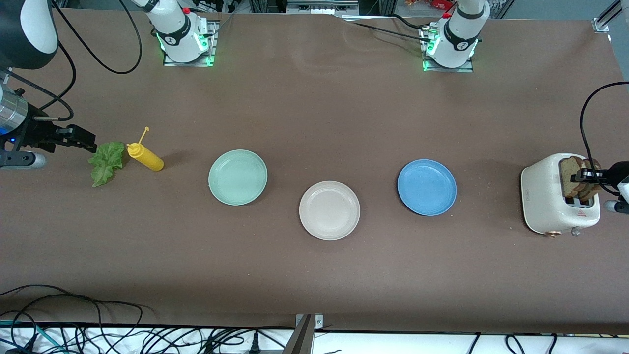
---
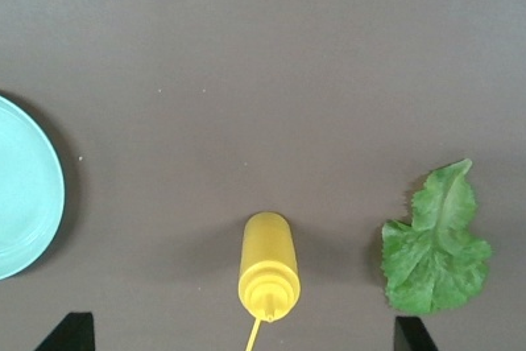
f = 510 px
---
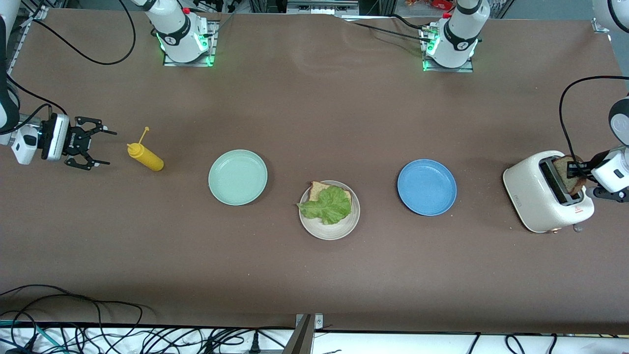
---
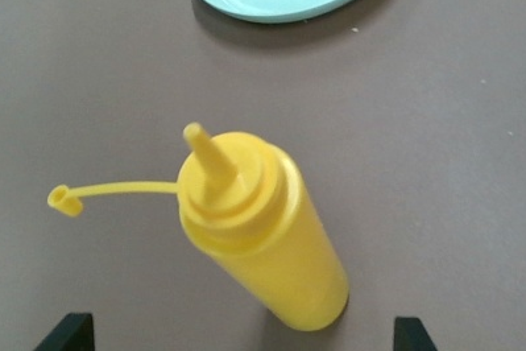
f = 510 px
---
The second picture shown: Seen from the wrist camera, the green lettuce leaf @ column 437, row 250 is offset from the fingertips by 175 mm right.
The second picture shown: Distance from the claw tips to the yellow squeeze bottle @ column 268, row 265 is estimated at 234 mm.
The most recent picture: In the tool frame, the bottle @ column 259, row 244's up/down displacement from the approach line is 22 mm up.
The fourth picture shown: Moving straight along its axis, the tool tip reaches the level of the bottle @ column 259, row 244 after 16 mm.
